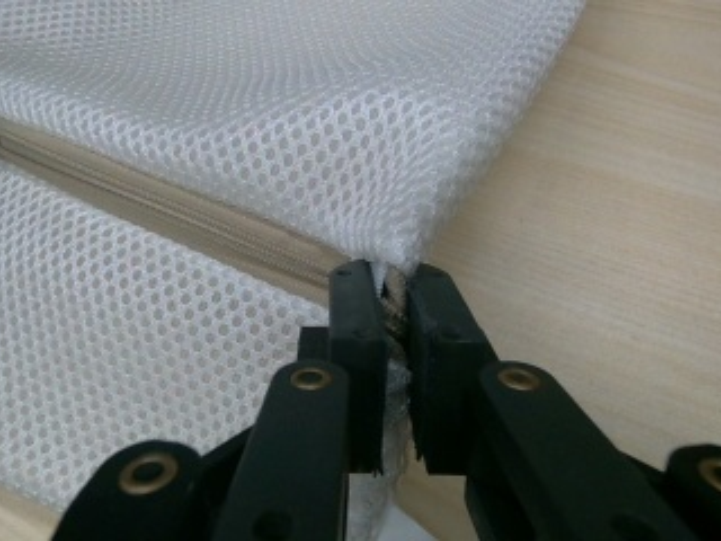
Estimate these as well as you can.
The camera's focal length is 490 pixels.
I'd like the distance from the camera to the spot at [499, 343]. Use cm. Use a full sentence.
=> The camera sees the spot at [499, 343] at a depth of 14.8 cm.
I'd like to know the distance between the zipper at [145, 204] and the spot at [483, 397]. Use cm. Use a full sentence.
=> Measured point to point, the zipper at [145, 204] and the spot at [483, 397] are 11.7 cm apart.
How far does the spot at [260, 100] lie from the point of view of this shot, in cm? Use a full sentence.
=> The distance between the lens and the spot at [260, 100] is 13.0 cm.
If you measured from the camera, would the spot at [348, 451] or the zipper at [145, 204] be closer? Use a full sentence.
=> Weighing the spot at [348, 451] against the zipper at [145, 204] for camera distance, the nearer is the spot at [348, 451].
How far into the scene is the spot at [695, 167], counting from the camera, in cm? Use a full sentence.
=> Looking through the camera, the spot at [695, 167] is about 16.5 cm away.
